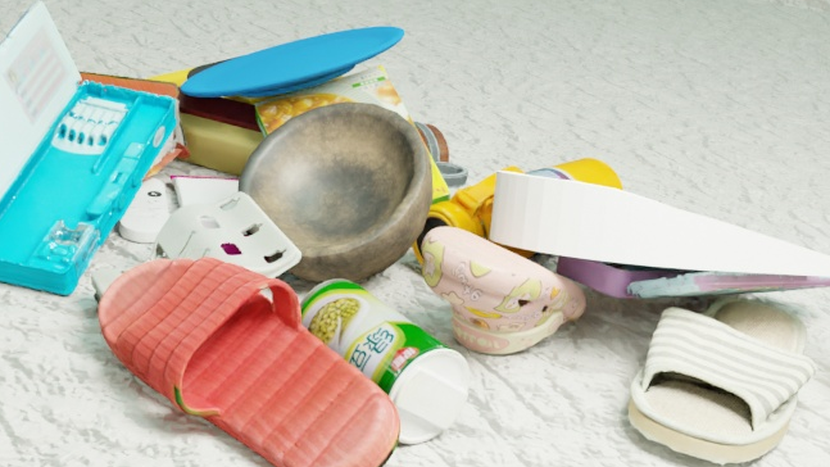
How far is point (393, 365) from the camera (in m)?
0.756
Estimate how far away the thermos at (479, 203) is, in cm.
106.1
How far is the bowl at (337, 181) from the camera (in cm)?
97.5
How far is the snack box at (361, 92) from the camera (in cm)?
108.1
